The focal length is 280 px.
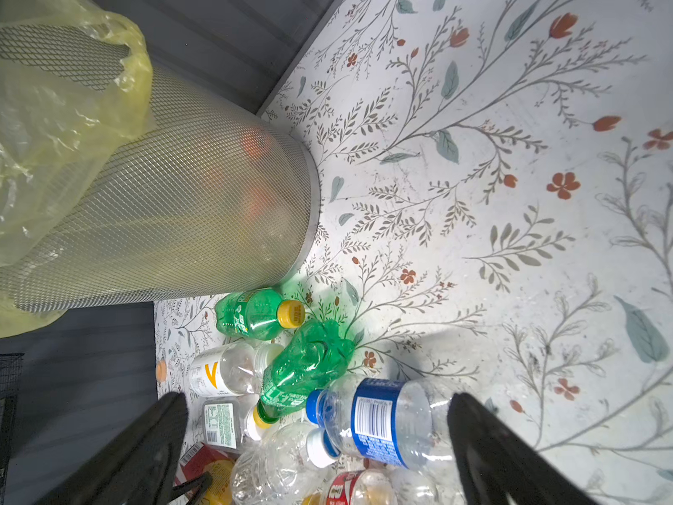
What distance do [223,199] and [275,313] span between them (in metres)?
0.145

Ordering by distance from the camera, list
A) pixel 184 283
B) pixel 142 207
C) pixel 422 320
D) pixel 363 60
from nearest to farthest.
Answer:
pixel 142 207 < pixel 422 320 < pixel 184 283 < pixel 363 60

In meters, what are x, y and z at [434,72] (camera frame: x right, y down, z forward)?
(0.090, -0.156, 0.266)

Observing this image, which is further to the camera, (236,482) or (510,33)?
(236,482)

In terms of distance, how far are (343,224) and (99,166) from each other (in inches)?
8.88

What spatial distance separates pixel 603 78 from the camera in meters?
0.190

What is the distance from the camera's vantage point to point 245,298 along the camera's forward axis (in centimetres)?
36.0

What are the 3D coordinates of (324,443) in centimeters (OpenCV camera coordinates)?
(-1.3, 17.0, 27.2)

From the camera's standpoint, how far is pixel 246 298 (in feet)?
1.175

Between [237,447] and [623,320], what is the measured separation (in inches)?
16.16

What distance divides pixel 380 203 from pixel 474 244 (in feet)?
0.323

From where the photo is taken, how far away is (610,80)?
0.188 m

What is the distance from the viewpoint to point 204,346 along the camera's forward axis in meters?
0.550

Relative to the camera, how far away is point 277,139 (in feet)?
1.058

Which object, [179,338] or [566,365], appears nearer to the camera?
[566,365]

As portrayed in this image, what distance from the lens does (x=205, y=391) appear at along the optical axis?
0.404 m

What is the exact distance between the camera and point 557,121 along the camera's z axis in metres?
0.204

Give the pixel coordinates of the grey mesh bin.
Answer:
[168, 218]
